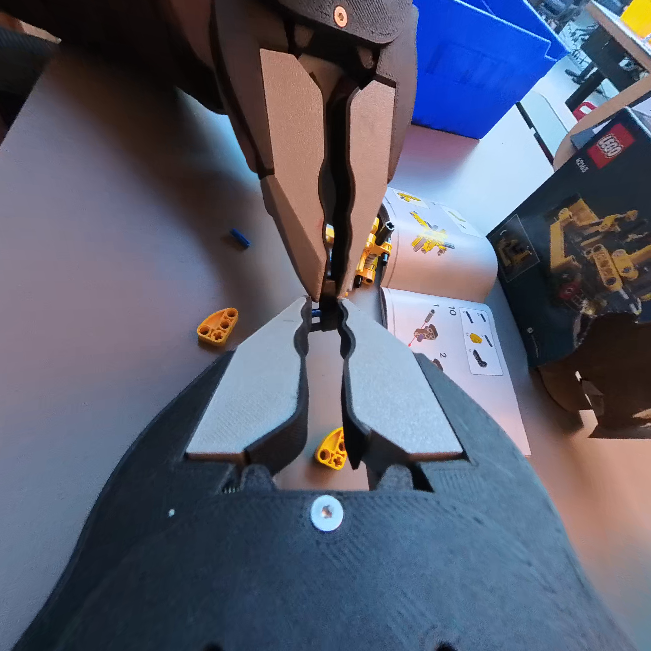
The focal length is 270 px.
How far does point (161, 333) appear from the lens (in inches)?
5.98

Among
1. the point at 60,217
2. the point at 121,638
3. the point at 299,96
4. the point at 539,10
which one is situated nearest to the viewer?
the point at 121,638

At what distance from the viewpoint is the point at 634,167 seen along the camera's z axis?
0.553ft

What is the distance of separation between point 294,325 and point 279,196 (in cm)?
5.7

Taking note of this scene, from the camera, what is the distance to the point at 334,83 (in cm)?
13.0

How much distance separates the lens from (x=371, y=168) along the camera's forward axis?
13.2 cm

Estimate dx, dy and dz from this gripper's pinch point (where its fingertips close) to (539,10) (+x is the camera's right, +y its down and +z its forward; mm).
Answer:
(2455, -3600, 2983)

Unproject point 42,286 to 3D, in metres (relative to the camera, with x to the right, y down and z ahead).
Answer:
(-0.149, -0.021, 0.144)

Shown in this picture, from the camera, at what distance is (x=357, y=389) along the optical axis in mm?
81

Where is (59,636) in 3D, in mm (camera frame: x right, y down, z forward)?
(-39, 45, 40)

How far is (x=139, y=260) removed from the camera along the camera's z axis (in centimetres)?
16.6

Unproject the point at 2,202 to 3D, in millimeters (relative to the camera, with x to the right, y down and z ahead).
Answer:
(-183, -69, 155)

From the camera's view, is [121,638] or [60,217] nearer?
[121,638]

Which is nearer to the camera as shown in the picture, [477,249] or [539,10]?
[477,249]

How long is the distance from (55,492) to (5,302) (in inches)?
3.79

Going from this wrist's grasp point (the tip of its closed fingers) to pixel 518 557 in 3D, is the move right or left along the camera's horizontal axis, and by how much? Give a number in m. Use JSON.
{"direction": "right", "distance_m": 0.032}

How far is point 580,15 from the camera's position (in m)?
3.634

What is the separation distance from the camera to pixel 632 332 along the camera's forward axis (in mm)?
167

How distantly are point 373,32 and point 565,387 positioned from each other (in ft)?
0.886

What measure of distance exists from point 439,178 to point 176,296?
0.295 m

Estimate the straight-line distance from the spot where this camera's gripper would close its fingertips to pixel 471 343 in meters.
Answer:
0.131

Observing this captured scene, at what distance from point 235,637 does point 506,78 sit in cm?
45.4

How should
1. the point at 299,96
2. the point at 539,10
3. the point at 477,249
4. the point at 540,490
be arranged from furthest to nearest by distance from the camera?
the point at 539,10, the point at 477,249, the point at 299,96, the point at 540,490

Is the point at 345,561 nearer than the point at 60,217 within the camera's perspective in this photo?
Yes

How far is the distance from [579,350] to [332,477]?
21.4 centimetres

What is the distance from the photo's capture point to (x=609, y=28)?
54.53 inches

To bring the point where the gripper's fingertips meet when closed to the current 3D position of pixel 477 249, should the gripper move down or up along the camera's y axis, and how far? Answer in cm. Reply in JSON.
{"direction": "up", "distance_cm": 5.0}
